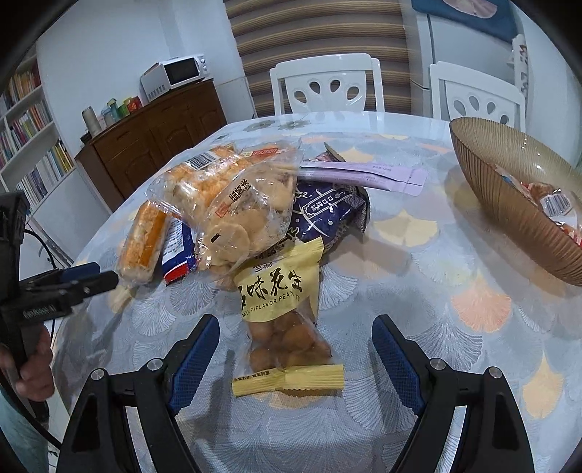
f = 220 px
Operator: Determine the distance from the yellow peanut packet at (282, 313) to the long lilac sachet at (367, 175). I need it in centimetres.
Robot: About 9.6 centimeters
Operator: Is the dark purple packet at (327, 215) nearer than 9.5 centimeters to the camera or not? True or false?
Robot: False
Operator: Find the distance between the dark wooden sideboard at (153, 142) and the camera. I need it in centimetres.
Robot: About 101.1 centimeters
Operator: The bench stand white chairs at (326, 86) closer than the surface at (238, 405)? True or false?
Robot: False
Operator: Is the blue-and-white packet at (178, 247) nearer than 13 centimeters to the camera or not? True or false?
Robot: False
